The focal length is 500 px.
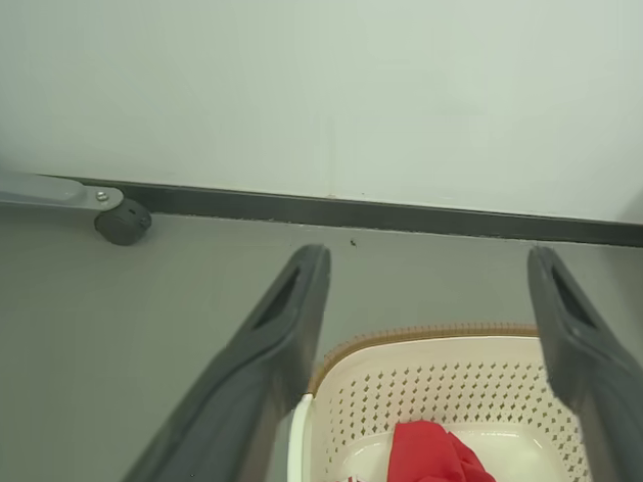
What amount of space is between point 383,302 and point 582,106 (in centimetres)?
36.3

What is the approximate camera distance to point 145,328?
614mm

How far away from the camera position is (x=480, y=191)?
2.258ft

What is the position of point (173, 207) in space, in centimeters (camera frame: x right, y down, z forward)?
(-20.1, -4.6, 74.8)

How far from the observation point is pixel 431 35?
55.3cm

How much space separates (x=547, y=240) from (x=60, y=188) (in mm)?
674

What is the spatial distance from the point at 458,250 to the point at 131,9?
503mm

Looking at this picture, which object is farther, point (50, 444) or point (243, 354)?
point (50, 444)

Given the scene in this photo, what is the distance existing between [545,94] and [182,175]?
1.608 feet

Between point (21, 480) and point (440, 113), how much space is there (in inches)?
22.76

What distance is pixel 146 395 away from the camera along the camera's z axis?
1.816 feet

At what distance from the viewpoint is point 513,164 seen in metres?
0.654

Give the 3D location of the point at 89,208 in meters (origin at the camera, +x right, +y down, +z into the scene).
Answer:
(-0.283, -0.040, 0.681)

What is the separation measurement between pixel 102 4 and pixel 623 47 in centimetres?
58.8

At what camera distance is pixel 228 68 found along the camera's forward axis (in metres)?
0.610

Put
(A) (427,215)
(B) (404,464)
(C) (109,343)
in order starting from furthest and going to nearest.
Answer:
(A) (427,215)
(C) (109,343)
(B) (404,464)

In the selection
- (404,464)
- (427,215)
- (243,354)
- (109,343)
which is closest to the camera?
(243,354)

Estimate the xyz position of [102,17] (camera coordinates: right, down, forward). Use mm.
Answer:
(-233, -243, 586)

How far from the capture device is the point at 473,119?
0.616m

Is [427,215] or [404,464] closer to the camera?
[404,464]

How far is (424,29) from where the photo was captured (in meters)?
0.550

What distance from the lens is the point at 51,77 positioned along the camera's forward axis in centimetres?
63.9

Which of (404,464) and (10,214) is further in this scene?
(10,214)
